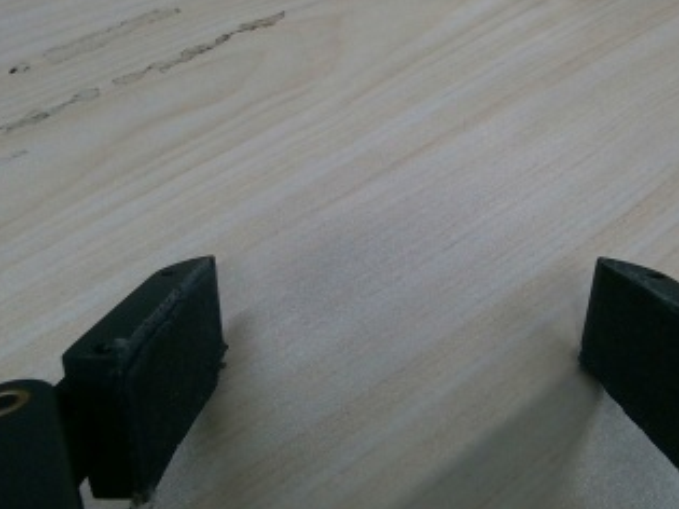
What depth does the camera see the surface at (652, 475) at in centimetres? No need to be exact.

~10cm

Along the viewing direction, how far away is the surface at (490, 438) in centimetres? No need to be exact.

~10cm

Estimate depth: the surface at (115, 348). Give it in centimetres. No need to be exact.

~6cm

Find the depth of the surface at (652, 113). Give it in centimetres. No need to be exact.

~14cm

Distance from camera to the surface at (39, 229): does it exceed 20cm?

no

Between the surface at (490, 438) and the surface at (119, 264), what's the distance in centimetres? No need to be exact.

~10cm

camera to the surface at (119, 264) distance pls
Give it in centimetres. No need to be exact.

~12cm

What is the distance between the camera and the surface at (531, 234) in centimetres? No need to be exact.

~12cm

